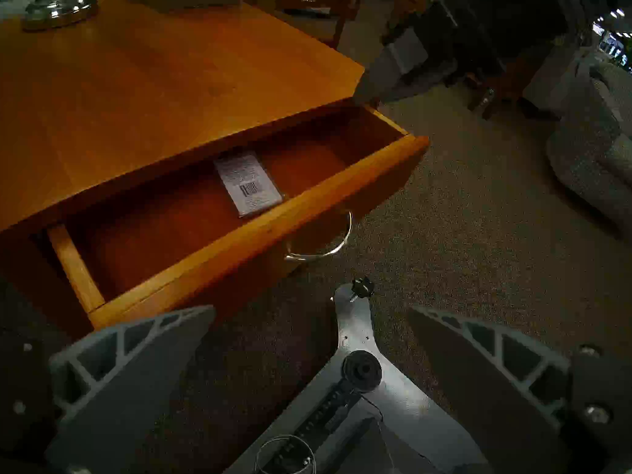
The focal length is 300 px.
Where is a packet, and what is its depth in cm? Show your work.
Pixel: (248, 187)
Edges: (227, 192), (266, 172)
Apparent span = √((266 - 227)² + (192 - 172)²) = 44 px
Actual span ≈ 5.8 cm
Depth = focal length × actual span / apparent span = 300 × 5.8 / 44 = 39.5 cm
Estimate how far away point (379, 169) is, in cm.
35.2
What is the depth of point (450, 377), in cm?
8.4
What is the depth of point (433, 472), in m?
0.51
